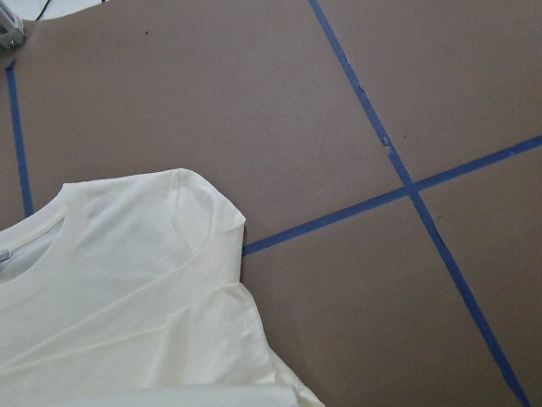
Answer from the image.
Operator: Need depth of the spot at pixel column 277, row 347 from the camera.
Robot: Around 39.9 cm.
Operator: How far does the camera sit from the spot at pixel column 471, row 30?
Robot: Around 50.6 cm.
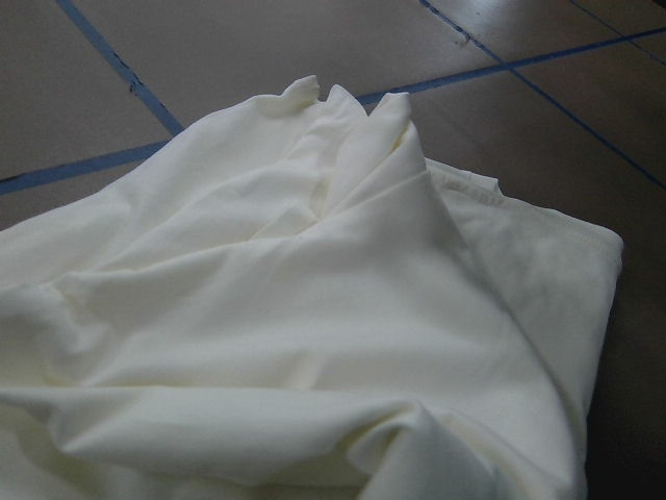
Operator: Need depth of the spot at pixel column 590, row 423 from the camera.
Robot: Around 25.1 cm.
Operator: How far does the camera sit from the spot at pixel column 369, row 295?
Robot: Around 23.6 cm.
